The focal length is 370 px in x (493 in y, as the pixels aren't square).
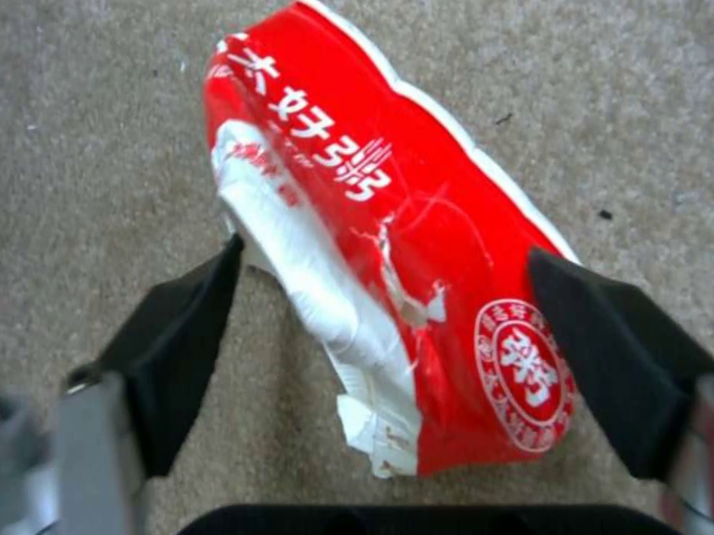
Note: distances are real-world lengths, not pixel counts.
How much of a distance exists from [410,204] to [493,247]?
2.8cm

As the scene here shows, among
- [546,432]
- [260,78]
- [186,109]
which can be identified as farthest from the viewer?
[186,109]

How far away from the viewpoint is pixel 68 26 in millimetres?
188

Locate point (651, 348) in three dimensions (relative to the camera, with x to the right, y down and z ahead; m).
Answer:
(0.063, 0.013, 0.078)

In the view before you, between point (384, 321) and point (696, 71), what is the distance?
166 mm

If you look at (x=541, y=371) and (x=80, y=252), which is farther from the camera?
(x=80, y=252)

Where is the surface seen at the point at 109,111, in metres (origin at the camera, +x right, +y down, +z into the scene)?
(-0.119, -0.056, 0.176)

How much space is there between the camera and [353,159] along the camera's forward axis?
0.421ft

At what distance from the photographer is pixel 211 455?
0.147 meters

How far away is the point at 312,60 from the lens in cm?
14.3

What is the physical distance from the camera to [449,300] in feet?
0.364

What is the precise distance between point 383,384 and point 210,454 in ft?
0.270

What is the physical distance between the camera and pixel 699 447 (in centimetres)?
6.7

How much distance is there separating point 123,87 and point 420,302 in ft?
0.545

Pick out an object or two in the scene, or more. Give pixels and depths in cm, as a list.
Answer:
- wrapper (417, 262): 11.4 cm

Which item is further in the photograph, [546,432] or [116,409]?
[546,432]

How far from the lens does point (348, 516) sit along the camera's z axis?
5.0cm

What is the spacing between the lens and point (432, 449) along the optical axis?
0.368 feet
